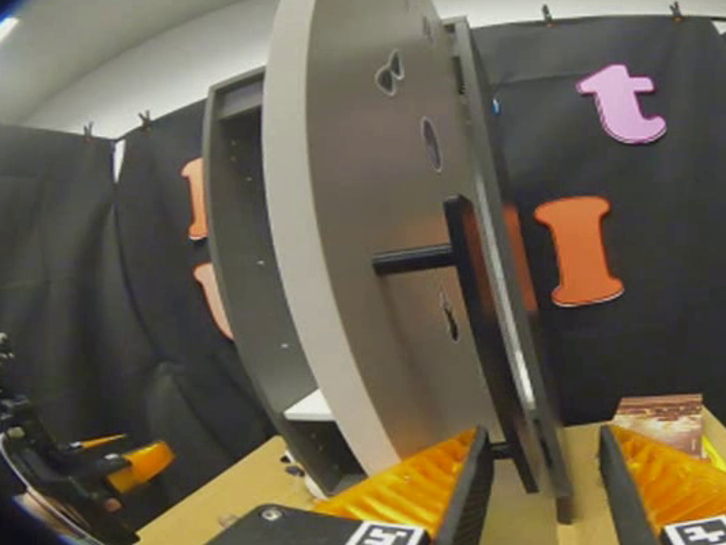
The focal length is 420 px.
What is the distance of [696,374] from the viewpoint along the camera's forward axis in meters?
0.729

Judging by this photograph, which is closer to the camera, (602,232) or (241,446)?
(602,232)

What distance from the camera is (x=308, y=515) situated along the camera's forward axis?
85 millimetres

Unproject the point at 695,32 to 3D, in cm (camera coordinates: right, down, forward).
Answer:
(78.4, -80.5, 65.0)

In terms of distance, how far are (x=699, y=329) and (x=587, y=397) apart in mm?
351

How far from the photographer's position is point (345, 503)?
100mm

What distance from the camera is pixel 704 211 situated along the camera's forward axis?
27.69 inches

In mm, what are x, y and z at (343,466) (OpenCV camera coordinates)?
(-73, 407, 709)

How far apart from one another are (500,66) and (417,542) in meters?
1.142

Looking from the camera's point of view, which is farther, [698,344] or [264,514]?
[698,344]

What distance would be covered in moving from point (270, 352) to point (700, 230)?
3.156 feet

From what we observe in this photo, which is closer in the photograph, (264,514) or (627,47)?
(264,514)

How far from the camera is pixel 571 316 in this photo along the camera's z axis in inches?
35.10

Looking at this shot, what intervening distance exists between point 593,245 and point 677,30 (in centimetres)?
77.6

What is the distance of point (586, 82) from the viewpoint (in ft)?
2.698

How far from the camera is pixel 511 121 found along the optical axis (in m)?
0.917

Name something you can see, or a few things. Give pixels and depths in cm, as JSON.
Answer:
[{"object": "small brown box", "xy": [661, 420], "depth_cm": 53.0}]

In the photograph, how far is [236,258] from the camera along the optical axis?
0.609 m
